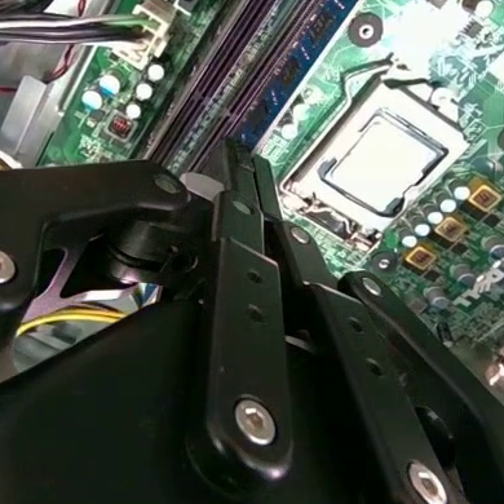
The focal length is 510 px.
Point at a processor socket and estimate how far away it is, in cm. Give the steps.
Position in the image: (390, 145)
Edges: (319, 223), (428, 103)
Span in pixels = √((428 − 319)² + (223 − 103)²) = 162 px
True span ≈ 6.5 cm
Depth = focal length × true span ÷ span in pixels = 510 × 6.5 ÷ 162 = 20.5 cm
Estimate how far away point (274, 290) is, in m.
0.095
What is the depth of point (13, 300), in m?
0.071
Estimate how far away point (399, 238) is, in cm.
22.3
